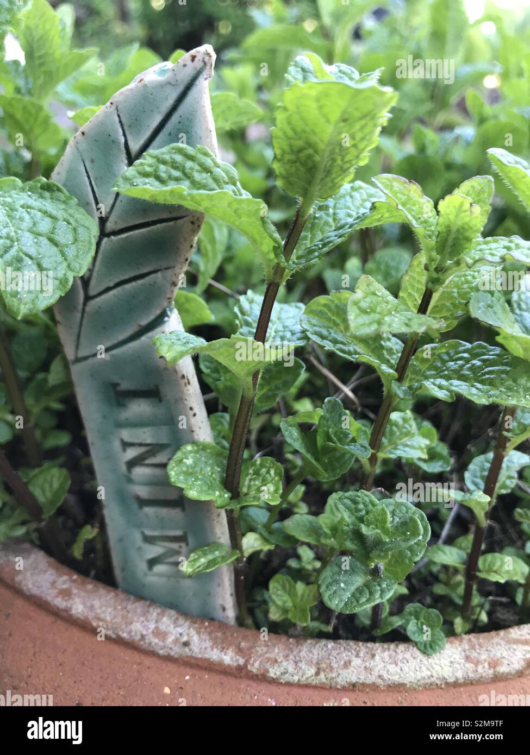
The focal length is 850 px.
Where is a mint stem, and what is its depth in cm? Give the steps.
Location: (245, 417)
Endpoints: (239, 620), (303, 203)
Size in pixels = √((303 - 239)² + (620 - 203)²) = 422 px
True size ≈ 9.9 cm
Distance = focal length × true size / size in pixels = 850 × 9.9 / 422 = 19.9 cm
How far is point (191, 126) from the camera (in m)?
0.186
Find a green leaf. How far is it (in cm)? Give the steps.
Location: (201, 193)
Endpoints: (139, 159), (280, 239)
Size in pixels = √((280 - 139)² + (239 - 159)²) = 162 px
True size ≈ 3.3 cm
Distance = focal length × true size / size in pixels = 850 × 3.3 / 162 = 17.3 cm
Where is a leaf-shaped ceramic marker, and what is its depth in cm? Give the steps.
Location: (125, 340)
Endpoints: (133, 81), (161, 602)
Size in pixels = √((161 - 133)² + (602 - 81)²) = 522 px
True size ≈ 12.6 cm
Distance = focal length × true size / size in pixels = 850 × 12.6 / 522 = 20.5 cm
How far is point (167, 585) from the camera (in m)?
0.228
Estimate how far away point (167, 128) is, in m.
0.187
